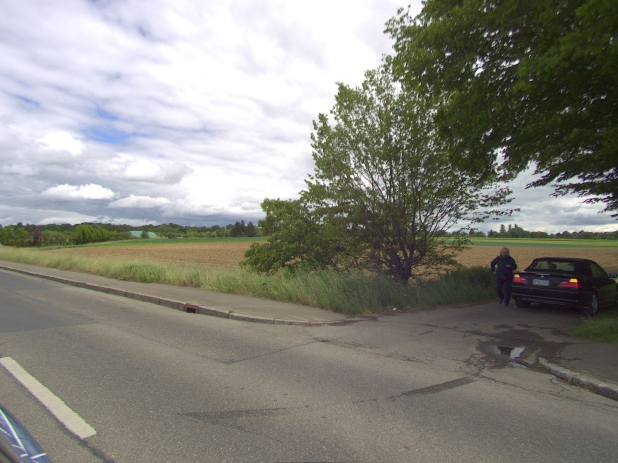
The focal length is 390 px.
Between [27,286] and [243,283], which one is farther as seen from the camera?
[27,286]

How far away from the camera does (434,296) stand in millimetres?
10798

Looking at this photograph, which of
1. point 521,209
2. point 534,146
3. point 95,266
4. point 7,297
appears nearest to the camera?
point 534,146

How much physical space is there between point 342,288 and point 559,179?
19.4 ft

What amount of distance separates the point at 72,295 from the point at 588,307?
13.6 m

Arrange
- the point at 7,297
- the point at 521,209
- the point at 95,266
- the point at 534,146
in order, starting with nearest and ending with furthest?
the point at 534,146 < the point at 7,297 < the point at 521,209 < the point at 95,266

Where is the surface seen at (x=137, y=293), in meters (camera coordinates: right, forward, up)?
(-4.78, 10.84, -1.68)

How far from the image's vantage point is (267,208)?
14.6 m

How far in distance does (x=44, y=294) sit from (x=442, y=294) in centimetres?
1172

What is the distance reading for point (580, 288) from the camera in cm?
860

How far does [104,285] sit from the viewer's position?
501 inches

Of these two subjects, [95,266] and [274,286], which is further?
[95,266]

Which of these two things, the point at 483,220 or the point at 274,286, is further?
the point at 483,220

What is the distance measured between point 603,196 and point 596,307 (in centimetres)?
272

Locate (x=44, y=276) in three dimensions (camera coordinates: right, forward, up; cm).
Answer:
(-1103, 1626, -183)

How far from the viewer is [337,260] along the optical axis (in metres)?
16.0

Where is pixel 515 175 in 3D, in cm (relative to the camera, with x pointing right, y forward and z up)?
(762, 1408, 199)

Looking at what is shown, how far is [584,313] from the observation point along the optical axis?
8962mm

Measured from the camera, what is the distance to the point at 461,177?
554 inches

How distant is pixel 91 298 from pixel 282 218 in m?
6.64

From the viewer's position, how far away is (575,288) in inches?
337

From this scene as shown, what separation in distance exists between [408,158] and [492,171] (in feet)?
11.7

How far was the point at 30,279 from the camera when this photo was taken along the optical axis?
16553 millimetres
